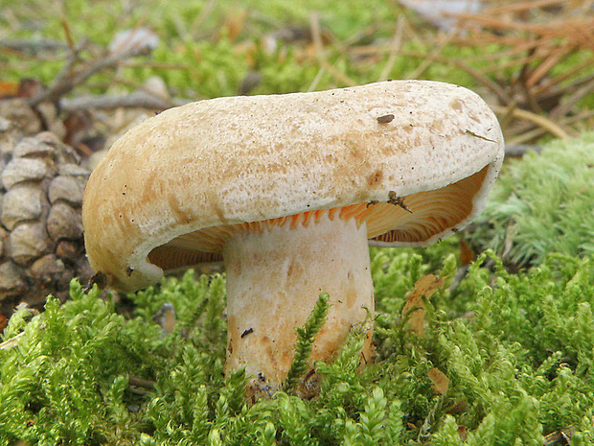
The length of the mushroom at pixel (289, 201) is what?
8.6 centimeters

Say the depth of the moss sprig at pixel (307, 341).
16.8 centimeters

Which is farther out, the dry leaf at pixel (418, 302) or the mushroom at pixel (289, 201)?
the dry leaf

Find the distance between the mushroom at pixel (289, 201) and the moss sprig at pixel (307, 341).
3.7 centimeters

